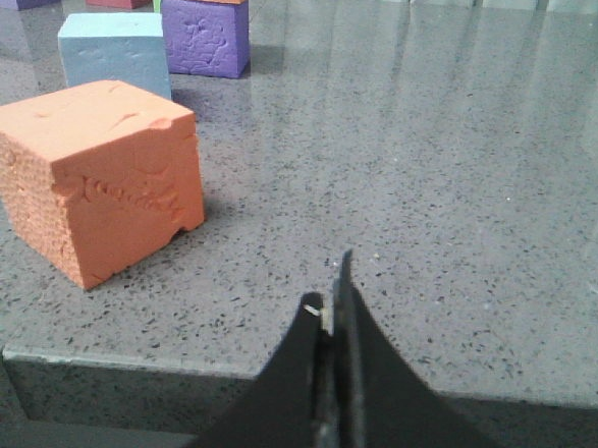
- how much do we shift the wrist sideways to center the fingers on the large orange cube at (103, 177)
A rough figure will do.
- Should be 9 centimetres to the left.
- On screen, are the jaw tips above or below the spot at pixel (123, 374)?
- The jaw tips appear above the spot at pixel (123, 374) in the photo.
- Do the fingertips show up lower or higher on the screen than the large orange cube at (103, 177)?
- The fingertips are lower in the camera image.
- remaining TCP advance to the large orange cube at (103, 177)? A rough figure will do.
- The large orange cube at (103, 177) is 8 centimetres ahead.
